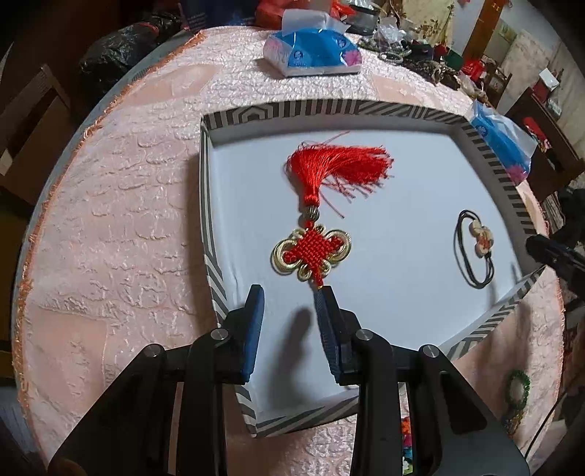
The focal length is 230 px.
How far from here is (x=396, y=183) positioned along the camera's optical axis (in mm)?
185

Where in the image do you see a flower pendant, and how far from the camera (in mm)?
(478, 241), 163 mm

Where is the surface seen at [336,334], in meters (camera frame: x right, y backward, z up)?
(0.019, -0.083, -0.037)

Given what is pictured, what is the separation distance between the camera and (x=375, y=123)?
0.209 metres

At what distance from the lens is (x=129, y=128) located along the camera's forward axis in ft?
0.672

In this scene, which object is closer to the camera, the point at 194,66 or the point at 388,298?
the point at 388,298

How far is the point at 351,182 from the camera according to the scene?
0.181 m

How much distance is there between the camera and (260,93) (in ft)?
0.774

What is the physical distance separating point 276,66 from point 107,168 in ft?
0.873

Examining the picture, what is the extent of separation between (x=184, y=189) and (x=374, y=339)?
174 mm

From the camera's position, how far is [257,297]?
0.364 feet

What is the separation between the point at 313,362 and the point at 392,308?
0.066m

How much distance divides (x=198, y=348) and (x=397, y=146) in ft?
0.802

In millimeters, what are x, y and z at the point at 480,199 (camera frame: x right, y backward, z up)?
(225, -192, 47)

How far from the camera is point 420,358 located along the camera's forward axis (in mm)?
65

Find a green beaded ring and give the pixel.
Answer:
(517, 388)

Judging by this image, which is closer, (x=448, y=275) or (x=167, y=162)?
(x=448, y=275)

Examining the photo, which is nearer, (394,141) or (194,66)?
(394,141)

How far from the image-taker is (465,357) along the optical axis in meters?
0.125

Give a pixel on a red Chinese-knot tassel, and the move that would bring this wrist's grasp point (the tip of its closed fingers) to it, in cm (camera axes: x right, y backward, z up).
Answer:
(314, 249), offset (1.7, -1.7, 2.8)
